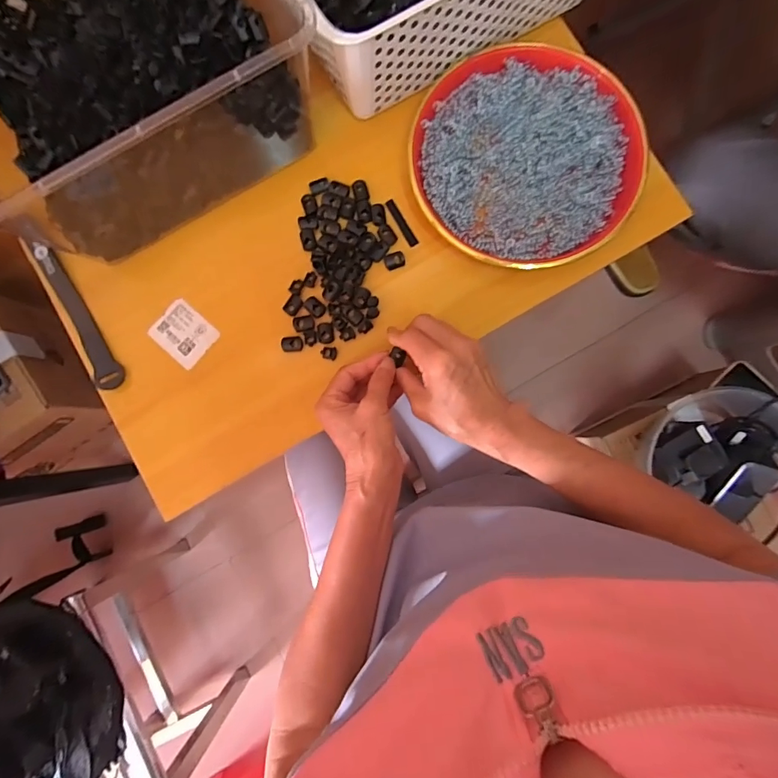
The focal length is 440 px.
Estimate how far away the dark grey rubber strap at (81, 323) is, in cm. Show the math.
Opposite edges: (41, 243), (115, 389)
Real span: about 16.2 cm
Span in the image = sqrt((115 - 41)^2 + (389 - 243)^2) = 164 px
Depth = focal length * real span / span in the image = 440 * 16.2 / 164 = 43.5 cm
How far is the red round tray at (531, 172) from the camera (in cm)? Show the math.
Opposite edges: (409, 156), (648, 156)
Real span: about 23.2 cm
Span in the image = 648 - 409 = 239 px
Depth = focal length * real span / span in the image = 440 * 23.2 / 239 = 42.7 cm
